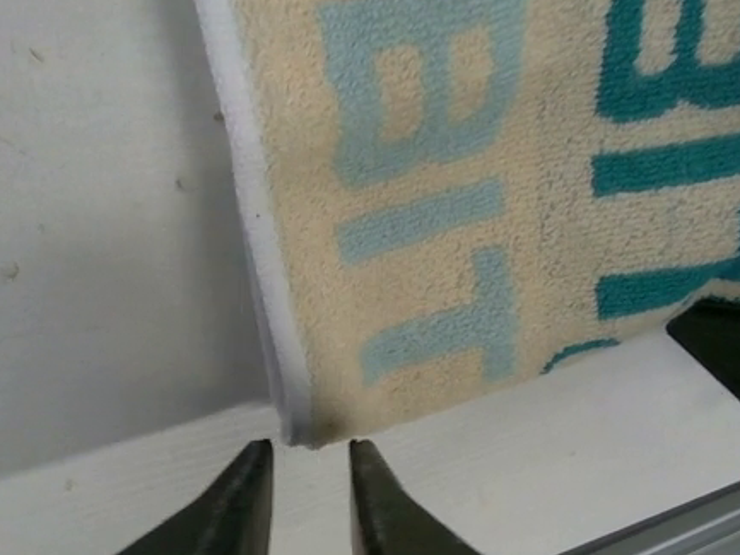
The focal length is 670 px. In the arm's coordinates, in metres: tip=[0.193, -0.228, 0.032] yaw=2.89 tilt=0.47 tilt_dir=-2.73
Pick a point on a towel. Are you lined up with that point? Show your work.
Towel: pixel (518, 140)
Spot straight below the gripper: (310, 443)
Gap right in the picture ≈ 0.047 m
Gap up in the picture ≈ 0.063 m
Picture right, in the arm's axes = (cos(yaw), sin(yaw)) = (cos(2.89), sin(2.89)) = (-0.969, 0.249)
Picture up, in the arm's axes = (-sin(yaw), cos(yaw)) = (-0.249, -0.969)
Move = gap right × picture right + gap up × picture up = 0.047 × (-0.969, 0.249) + 0.063 × (-0.249, -0.969) = (-0.061, -0.049) m
New position = tip + move = (0.193, -0.228) + (-0.061, -0.049) = (0.132, -0.277) m
Distance to move = √((-0.061)² + (-0.049)²) = 0.078 m
Lined up (within 0.02 m)? 0.078 ≥ 0.02, so no
